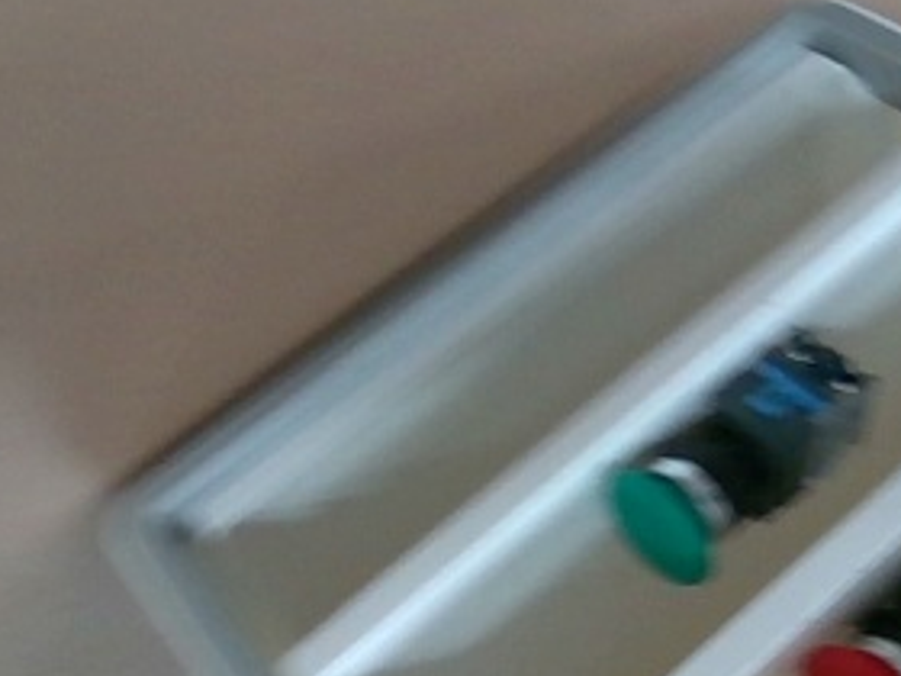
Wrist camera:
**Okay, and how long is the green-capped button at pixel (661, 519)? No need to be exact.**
about 37mm

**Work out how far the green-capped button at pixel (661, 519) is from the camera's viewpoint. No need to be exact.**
about 340mm

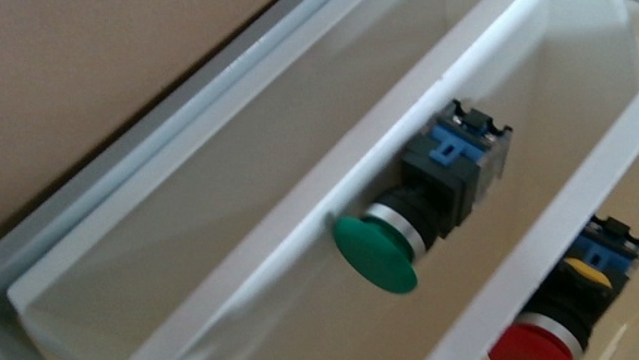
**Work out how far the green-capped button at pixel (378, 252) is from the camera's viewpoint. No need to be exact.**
about 174mm

